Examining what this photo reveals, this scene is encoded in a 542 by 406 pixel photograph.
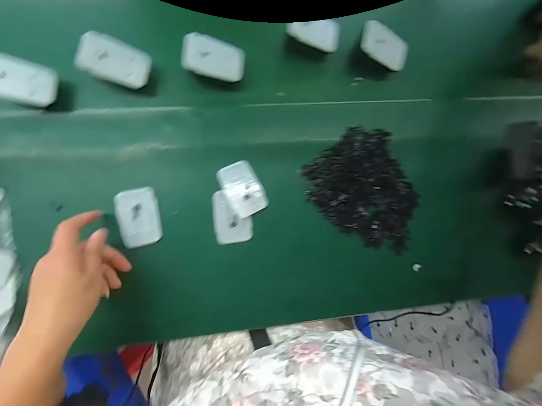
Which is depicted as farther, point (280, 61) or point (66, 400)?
point (280, 61)

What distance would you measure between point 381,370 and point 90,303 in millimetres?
269

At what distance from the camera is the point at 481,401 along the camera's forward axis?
16.7cm

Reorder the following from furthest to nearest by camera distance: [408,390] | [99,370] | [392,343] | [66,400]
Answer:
1. [392,343]
2. [99,370]
3. [66,400]
4. [408,390]

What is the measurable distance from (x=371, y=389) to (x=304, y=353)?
5.7 cm

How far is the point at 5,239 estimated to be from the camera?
0.966 feet

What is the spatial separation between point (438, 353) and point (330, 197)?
56.2 cm

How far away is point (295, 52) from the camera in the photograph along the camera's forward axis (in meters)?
0.359

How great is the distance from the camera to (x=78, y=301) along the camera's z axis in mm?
235

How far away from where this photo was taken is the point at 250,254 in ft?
1.459

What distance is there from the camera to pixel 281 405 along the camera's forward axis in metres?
0.197

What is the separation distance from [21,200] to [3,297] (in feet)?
0.370

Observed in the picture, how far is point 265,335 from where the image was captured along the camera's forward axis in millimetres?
328

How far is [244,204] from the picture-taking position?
0.327 meters

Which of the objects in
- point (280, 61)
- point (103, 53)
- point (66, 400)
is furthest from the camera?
point (280, 61)

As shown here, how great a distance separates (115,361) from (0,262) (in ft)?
1.085

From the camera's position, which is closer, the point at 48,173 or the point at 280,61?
the point at 48,173

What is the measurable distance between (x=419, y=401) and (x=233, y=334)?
0.226m

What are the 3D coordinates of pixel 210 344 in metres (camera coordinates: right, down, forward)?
(-0.080, 0.189, 0.333)

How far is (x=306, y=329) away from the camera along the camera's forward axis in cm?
34.2

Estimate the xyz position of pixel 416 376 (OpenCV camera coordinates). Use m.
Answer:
(0.110, 0.130, 0.188)

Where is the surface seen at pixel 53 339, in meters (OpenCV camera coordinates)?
(-0.185, 0.116, 0.213)

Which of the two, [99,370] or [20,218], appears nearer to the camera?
[20,218]
